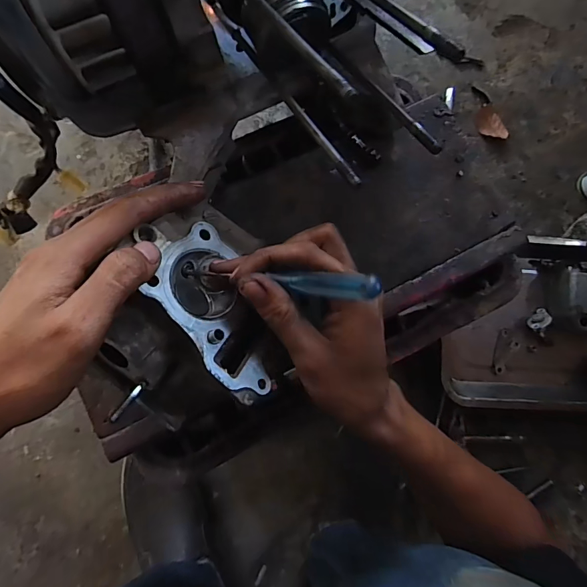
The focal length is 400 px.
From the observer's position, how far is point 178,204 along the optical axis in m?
0.25

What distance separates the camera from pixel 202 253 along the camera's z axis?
0.27m

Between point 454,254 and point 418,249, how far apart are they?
1.38 inches

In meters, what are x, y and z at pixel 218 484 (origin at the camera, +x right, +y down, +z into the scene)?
(-0.110, 0.277, 0.625)

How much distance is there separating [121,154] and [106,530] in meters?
0.57

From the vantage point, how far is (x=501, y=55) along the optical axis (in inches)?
27.99

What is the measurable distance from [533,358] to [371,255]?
1.454 feet

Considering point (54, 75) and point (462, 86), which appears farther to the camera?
point (462, 86)

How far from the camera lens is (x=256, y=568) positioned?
2.052ft

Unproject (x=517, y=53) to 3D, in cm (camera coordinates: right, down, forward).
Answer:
(43.6, -46.8, 71.1)

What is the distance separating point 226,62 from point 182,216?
13.3 cm

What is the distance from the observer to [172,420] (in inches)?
10.86

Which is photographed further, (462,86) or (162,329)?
(462,86)

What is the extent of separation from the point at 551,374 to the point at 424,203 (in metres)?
0.45

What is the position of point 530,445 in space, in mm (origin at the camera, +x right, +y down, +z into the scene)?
(376, 235, 647)

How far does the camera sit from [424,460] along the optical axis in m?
0.31

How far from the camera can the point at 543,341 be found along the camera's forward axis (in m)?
0.65

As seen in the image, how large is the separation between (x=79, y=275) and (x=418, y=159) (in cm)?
31.3

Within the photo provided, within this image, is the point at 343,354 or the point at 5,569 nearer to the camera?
the point at 343,354

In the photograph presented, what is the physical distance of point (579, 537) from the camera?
64.7cm

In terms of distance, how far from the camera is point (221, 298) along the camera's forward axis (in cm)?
26.7

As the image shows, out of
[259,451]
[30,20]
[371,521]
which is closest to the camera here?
[30,20]

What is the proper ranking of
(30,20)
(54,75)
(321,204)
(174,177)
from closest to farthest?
(30,20)
(54,75)
(174,177)
(321,204)
